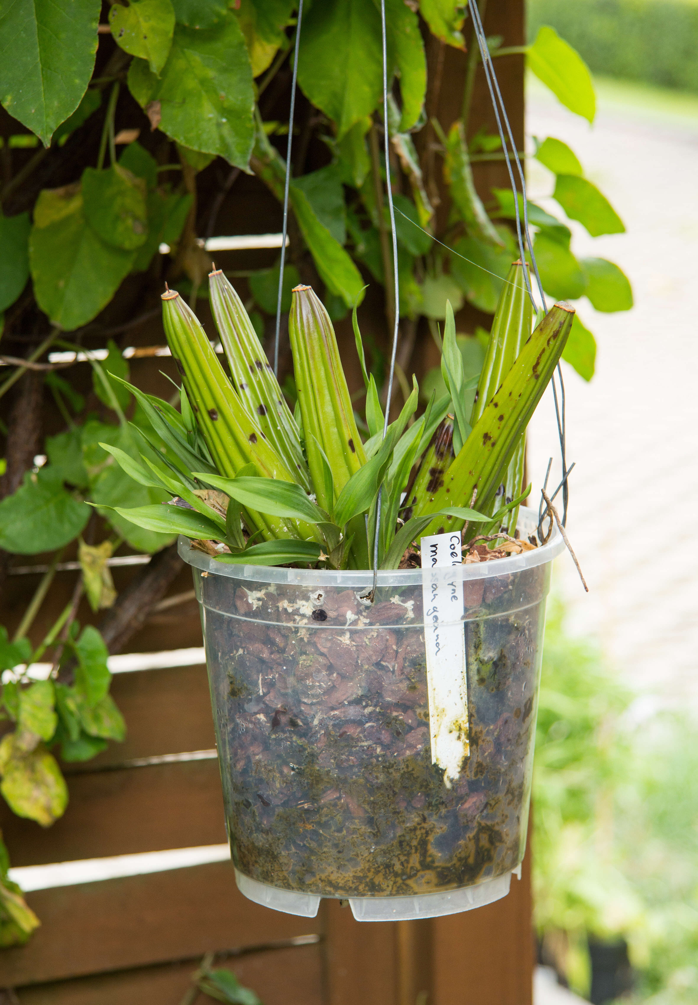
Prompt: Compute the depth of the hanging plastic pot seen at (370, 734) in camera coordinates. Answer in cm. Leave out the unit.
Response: 69.6

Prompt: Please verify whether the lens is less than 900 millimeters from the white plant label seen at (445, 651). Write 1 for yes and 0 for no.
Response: 1

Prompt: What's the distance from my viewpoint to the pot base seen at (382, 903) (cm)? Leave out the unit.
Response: 71.5

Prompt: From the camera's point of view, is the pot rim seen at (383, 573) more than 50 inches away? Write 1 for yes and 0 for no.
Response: 0

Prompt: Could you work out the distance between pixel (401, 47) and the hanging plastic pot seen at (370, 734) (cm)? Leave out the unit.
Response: 41.9

